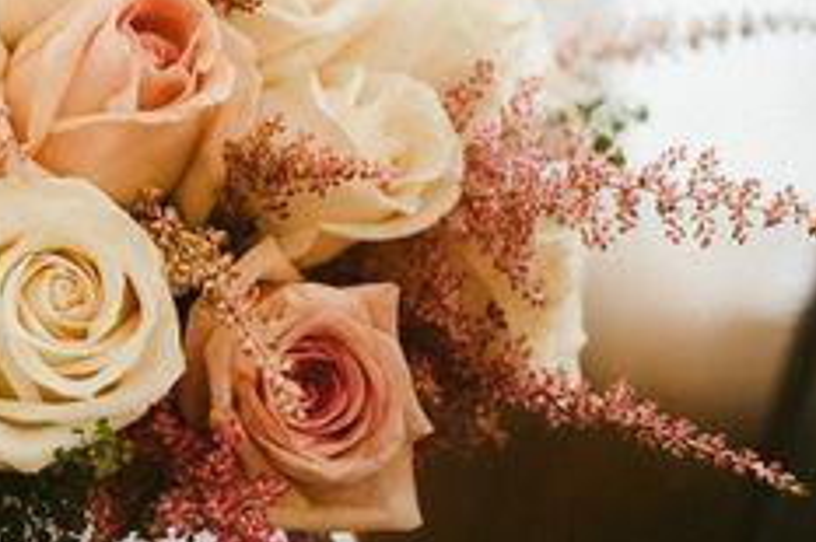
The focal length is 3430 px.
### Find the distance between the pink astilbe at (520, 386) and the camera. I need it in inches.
27.7 in

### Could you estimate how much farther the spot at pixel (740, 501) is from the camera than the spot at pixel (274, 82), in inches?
9.2 in

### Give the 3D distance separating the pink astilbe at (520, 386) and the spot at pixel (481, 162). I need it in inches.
1.8 in

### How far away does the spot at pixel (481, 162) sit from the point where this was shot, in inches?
27.7 in

